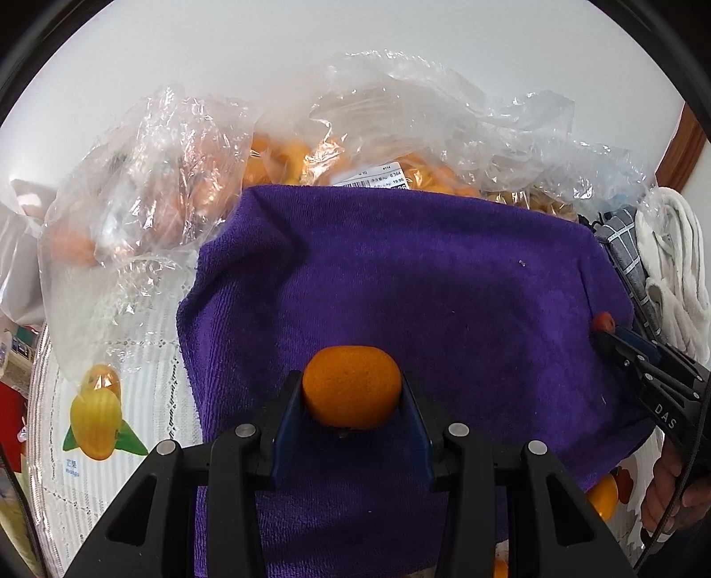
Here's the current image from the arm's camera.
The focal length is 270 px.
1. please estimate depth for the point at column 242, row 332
120 millimeters
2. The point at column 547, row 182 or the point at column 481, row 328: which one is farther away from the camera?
the point at column 547, row 182
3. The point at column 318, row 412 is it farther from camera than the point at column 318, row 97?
no
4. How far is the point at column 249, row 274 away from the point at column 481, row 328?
142 millimeters
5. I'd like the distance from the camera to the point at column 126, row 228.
140 millimeters
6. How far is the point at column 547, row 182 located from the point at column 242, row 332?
284 millimeters
